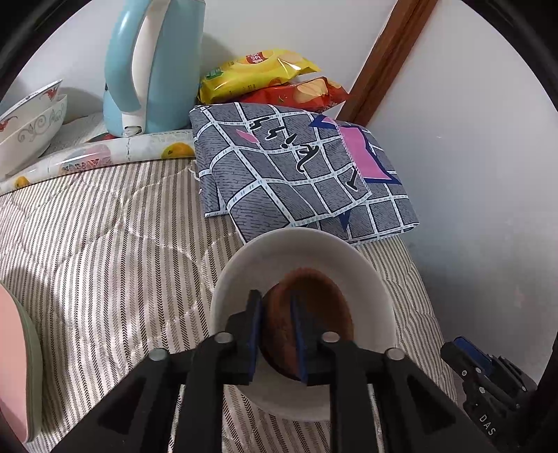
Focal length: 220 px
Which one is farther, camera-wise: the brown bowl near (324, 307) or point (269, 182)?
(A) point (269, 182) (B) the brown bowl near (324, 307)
(A) point (269, 182)
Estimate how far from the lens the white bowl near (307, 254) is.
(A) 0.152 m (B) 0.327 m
(A) 0.152 m
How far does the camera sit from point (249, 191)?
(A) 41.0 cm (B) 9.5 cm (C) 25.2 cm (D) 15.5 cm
(D) 15.5 cm
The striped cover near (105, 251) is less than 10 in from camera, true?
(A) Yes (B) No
(A) Yes
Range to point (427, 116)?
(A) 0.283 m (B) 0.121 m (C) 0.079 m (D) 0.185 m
(A) 0.283 m
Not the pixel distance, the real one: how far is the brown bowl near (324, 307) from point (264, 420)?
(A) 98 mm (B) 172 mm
(A) 98 mm
